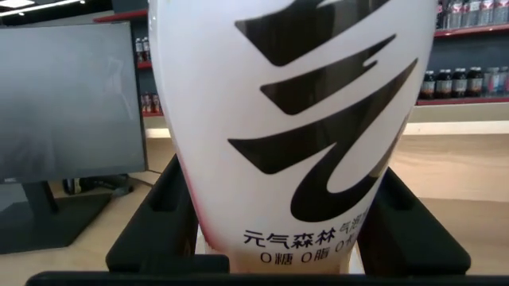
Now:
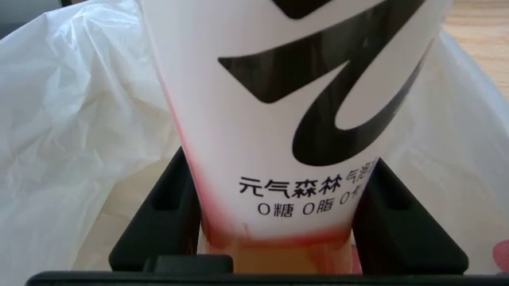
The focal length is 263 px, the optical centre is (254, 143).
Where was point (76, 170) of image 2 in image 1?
hidden
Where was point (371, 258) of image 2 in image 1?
on the gripper
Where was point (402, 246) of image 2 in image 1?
on the gripper
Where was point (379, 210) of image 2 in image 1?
on the gripper
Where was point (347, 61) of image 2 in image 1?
on the gripper
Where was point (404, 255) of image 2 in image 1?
on the gripper
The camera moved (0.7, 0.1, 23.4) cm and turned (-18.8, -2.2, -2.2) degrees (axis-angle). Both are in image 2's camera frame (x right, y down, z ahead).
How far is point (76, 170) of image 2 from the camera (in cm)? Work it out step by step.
In image 1: hidden, so can't triangulate
Estimated depth ≈ 13.7 cm
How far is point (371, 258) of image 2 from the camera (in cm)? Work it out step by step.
In image 1: it moves with the camera, so can't triangulate
Estimated depth ≈ 8.2 cm
